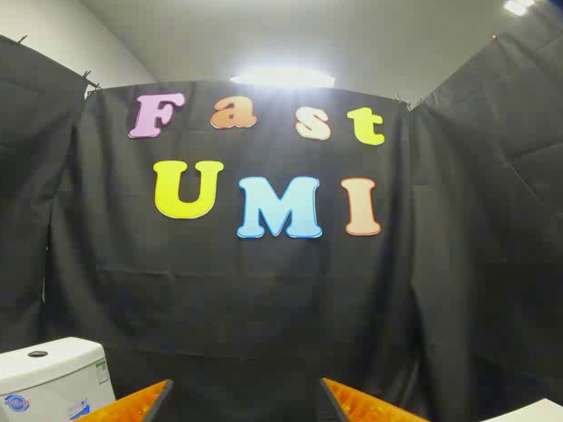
Operator: Distance of the spot at pixel x=391, y=320 from the lens?
Robot: Around 108.9 centimetres.
Operator: Which object has the greater depth, the spot at pixel x=185, y=59 or the spot at pixel x=12, y=252?
Robot: The spot at pixel x=185, y=59.
Operator: I'd like the distance from the camera to the spot at pixel x=398, y=149.
Robot: Around 140.0 centimetres.
Operator: For this image, is the spot at pixel x=363, y=181 less than 300 centimetres away from the camera?
Robot: Yes.
